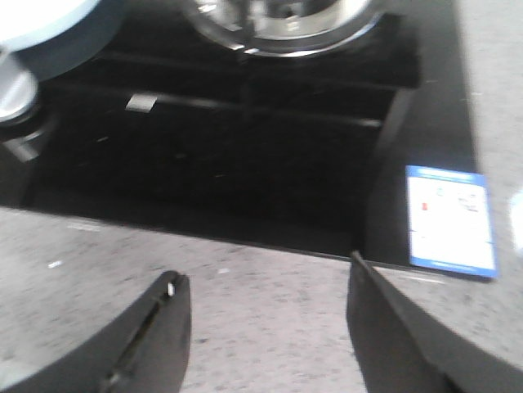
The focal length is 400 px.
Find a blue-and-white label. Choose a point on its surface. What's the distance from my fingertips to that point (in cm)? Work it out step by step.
Where the fingertips would meet: pixel (269, 297), depth ~ 11.7 cm
Blue-and-white label: pixel (451, 216), depth ~ 24.4 cm
Ahead = object depth - fingertip depth = 24.4 - 11.7 = 12.7 cm
Right of the fingertips ~ 11.3 cm
Down from the fingertips ~ -1.4 cm
Distance = sqrt(ahead**2 + right**2 + down**2) = sqrt(12.7**2 + 11.3**2 + (-1.4)**2) = 17.1 cm
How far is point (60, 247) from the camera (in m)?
0.241
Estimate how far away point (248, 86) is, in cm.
29.5
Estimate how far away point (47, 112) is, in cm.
28.2
